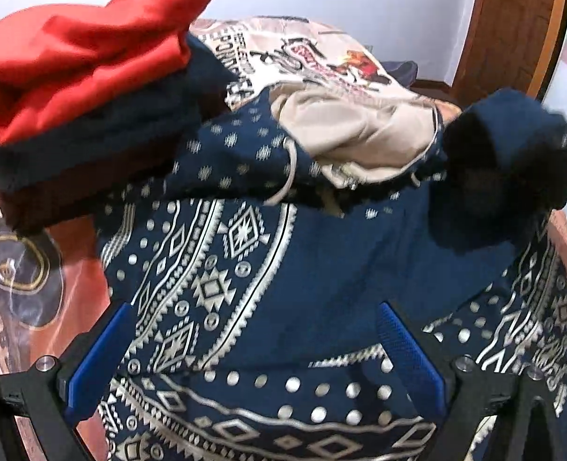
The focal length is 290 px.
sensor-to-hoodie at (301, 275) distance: 212 mm
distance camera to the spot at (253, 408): 146 mm
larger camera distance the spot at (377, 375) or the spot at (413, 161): The spot at (413, 161)
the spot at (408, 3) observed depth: 1229 mm
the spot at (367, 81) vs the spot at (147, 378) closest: The spot at (147, 378)
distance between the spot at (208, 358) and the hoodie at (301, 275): 90 mm
